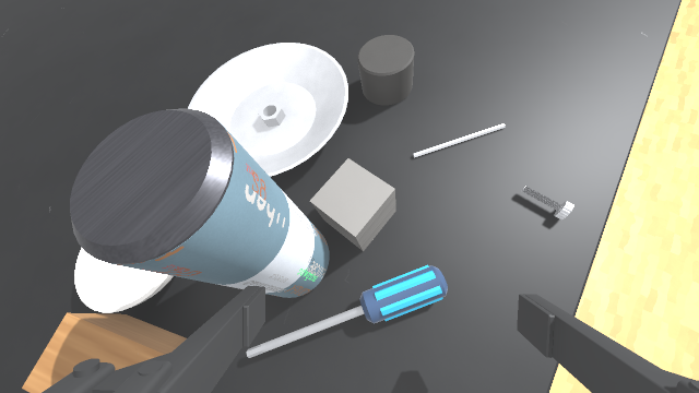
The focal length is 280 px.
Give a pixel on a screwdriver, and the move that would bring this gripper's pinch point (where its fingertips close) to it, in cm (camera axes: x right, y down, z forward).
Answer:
(377, 304), offset (-0.1, 1.5, 4.2)

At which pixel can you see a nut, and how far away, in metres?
(270, 110), 0.255 metres

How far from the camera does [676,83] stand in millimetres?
1091

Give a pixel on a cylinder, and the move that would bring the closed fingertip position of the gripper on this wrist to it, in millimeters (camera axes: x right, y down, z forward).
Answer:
[387,69], offset (12, -147, 95)

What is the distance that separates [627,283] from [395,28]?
108.0 cm

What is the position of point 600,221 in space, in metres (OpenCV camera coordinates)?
(0.162, 0.016, 0.179)

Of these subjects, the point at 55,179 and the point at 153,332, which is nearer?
the point at 153,332

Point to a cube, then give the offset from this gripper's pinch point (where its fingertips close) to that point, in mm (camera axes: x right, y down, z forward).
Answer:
(355,203), offset (-14, -44, 50)

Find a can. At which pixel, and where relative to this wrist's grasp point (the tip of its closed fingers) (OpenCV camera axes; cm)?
(193, 207), offset (-5.9, -4.5, -4.6)

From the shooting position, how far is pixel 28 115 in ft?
1.076

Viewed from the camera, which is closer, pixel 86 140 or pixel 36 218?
pixel 36 218

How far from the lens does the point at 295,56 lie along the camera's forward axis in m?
0.267

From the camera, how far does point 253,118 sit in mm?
260

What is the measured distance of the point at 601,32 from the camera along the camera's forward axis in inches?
9.42

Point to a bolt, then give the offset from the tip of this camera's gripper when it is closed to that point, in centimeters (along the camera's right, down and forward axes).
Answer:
(551,203), offset (11.4, -4.4, 6.1)

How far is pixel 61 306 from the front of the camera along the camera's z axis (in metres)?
0.219

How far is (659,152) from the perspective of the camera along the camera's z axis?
0.996m

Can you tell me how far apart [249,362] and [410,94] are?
240 mm

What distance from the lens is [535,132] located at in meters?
0.212

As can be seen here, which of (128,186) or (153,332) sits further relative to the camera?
(153,332)

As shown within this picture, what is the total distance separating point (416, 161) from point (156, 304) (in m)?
0.224

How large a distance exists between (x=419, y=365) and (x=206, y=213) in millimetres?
152

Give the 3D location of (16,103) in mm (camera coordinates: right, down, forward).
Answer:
(-409, -115, 342)
